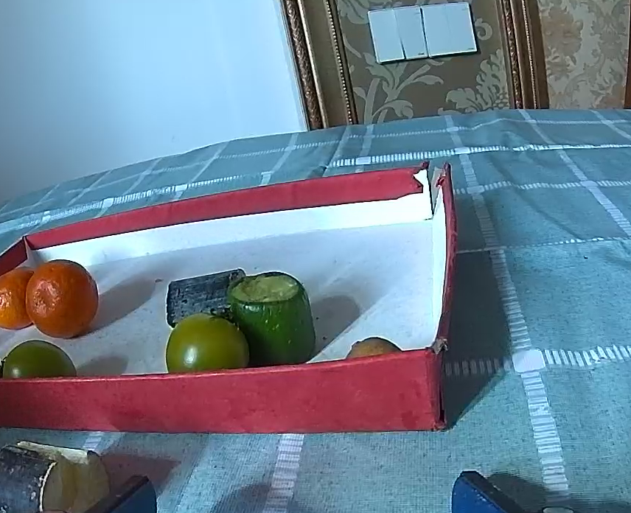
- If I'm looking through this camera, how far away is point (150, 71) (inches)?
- 35.5 inches
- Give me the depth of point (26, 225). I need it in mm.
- 578 millimeters
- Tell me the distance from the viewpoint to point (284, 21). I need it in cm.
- 81.3 centimeters
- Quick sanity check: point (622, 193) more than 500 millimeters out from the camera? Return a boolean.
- False
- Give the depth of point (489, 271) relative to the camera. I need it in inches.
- 10.8 inches
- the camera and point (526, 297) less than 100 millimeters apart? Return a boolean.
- False
